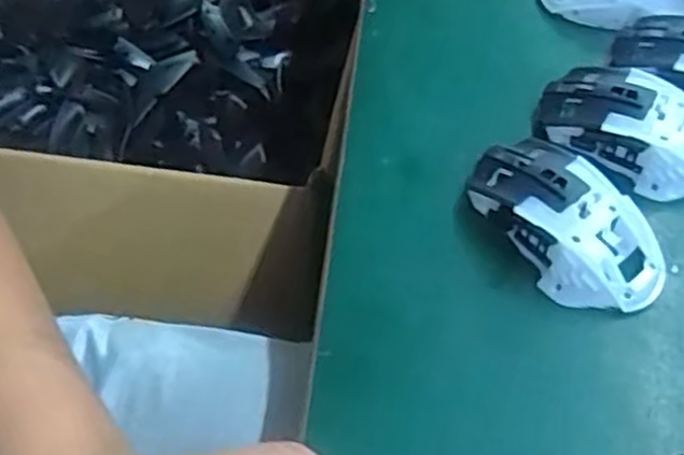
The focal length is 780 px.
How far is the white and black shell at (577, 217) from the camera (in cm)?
41.4
